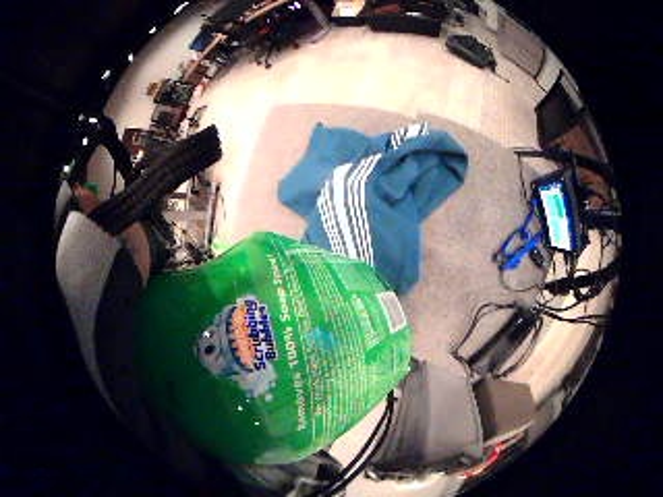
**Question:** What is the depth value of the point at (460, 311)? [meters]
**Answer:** 0.216 m

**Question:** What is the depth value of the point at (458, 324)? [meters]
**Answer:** 0.217 m

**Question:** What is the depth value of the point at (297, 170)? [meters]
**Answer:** 0.295 m

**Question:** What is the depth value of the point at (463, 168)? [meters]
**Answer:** 0.185 m

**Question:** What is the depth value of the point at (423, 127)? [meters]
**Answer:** 0.170 m

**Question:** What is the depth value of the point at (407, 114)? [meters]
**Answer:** 0.220 m

